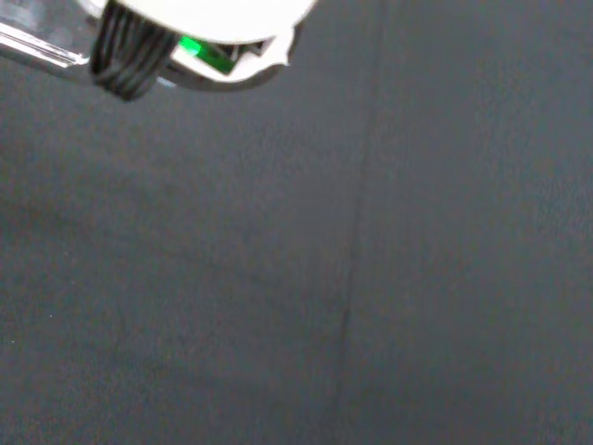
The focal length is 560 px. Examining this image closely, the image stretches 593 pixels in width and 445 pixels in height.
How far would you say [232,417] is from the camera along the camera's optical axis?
11.18 inches

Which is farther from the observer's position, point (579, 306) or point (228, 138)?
point (579, 306)

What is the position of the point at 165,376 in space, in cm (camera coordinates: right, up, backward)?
(-6.6, -7.6, -28.0)

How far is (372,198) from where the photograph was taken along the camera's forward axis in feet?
1.259

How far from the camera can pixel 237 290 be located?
315 mm

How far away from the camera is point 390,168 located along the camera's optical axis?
403mm

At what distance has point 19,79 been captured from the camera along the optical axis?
31.6 centimetres

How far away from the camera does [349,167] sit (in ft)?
1.273

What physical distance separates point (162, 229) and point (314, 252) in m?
0.092

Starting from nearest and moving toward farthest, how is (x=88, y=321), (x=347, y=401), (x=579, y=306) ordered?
(x=88, y=321) → (x=347, y=401) → (x=579, y=306)

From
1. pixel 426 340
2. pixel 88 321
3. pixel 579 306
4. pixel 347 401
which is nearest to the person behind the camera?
pixel 88 321

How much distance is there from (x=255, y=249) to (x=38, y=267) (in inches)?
4.48

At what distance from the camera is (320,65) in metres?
0.418

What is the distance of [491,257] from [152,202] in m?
0.239

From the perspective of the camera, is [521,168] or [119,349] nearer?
[119,349]

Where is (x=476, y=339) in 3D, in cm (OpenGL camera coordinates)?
(11.5, -7.5, -36.8)

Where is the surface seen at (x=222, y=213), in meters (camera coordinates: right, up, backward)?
(-0.045, 0.006, -0.332)

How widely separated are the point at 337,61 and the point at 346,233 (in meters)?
0.144

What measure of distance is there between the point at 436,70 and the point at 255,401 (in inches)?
12.37

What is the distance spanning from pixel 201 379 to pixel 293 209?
0.392 feet

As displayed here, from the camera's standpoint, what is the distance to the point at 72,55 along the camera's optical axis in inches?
13.11

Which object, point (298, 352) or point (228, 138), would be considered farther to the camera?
point (228, 138)

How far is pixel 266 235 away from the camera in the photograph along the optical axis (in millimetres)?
337
